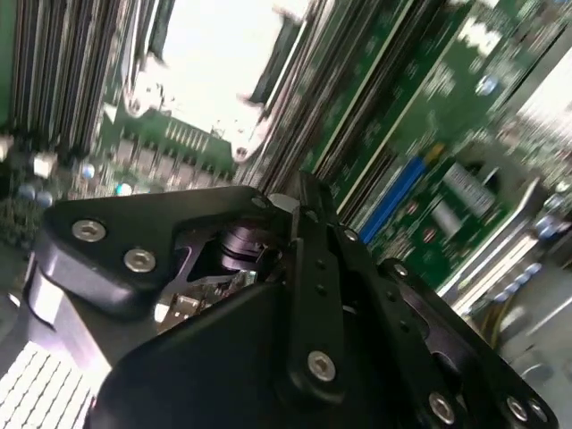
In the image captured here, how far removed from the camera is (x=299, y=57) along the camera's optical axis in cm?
15.8

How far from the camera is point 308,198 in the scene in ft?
0.464

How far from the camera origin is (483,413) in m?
0.079

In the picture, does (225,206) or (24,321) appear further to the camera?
(225,206)

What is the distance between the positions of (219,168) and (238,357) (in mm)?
136

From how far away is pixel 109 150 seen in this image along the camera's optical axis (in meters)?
0.182

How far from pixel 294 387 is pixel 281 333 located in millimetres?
13

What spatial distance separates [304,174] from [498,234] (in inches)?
3.15

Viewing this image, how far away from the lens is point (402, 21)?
6.01 inches

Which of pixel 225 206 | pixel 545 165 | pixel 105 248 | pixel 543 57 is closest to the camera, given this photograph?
pixel 105 248

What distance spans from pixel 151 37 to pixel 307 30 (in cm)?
6.7

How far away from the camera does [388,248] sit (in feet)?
0.605

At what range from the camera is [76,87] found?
164 millimetres

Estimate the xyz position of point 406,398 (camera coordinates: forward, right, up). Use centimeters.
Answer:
(6.5, 2.3, -3.5)

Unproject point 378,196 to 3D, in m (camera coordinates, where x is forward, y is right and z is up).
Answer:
(0.201, 0.053, 0.009)

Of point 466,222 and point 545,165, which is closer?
point 466,222

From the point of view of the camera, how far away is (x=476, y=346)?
95 mm

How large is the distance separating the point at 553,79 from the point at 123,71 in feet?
0.642

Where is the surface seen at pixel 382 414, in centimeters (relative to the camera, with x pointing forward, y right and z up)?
(6.6, 1.8, -3.8)

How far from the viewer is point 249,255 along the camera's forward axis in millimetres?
114

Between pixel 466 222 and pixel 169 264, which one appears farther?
pixel 466 222

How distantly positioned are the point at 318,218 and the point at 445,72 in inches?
3.94

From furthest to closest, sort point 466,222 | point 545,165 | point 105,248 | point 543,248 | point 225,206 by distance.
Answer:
point 543,248, point 545,165, point 466,222, point 225,206, point 105,248
